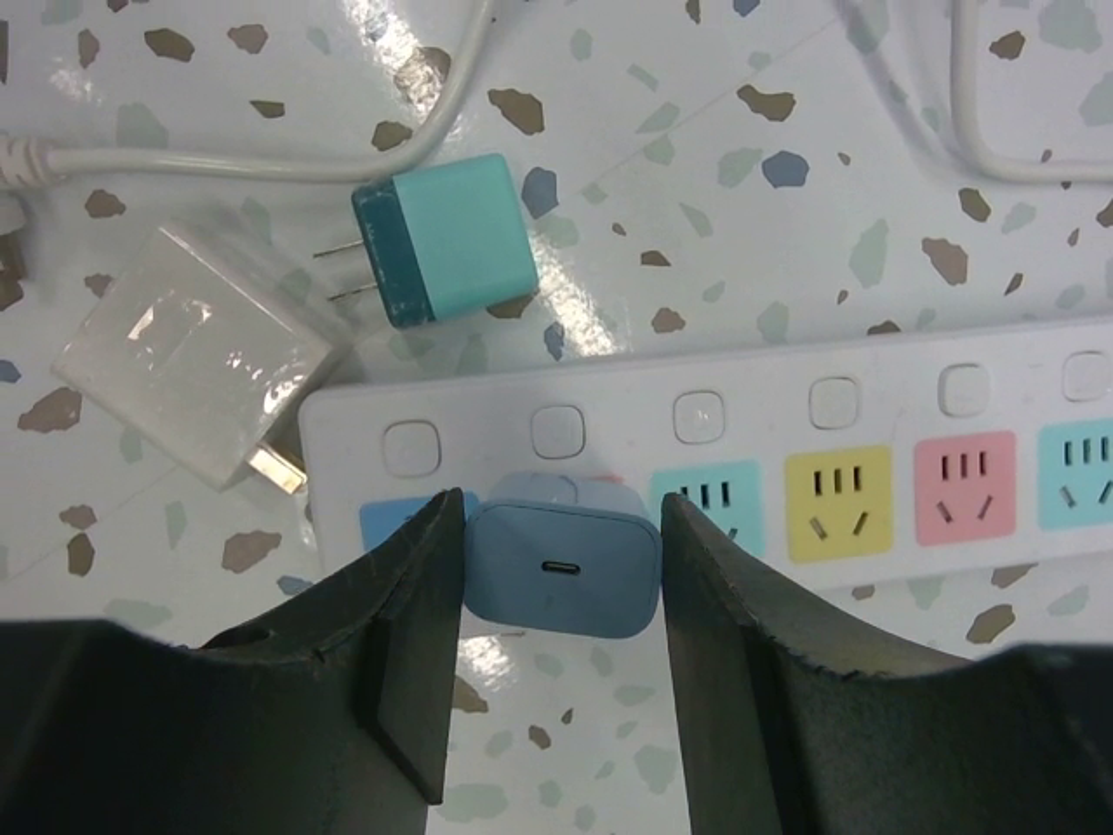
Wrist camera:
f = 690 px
If the robot collected items in top-down order as shown in the photo, which of the teal charger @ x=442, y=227 or the long white power strip would be collected earlier?
1: the teal charger
2: the long white power strip
1
If every pixel's x is replaced by the image width minus x, which side of the long white power strip does the teal charger land on, left or right?
1: right
2: left
1
If the arm is centered on the teal charger and needs to be centered on the white adapter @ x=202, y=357, does it move left or right in the camera view?
1: left
2: right
1
Treating the picture as a map oriented with south at the top, which is further south: the teal charger or the white adapter?
1: the teal charger
2: the white adapter
1
Which of the white adapter or the long white power strip would come nearer the other if slid leftward in the camera's view?
1: the long white power strip
2: the white adapter
1
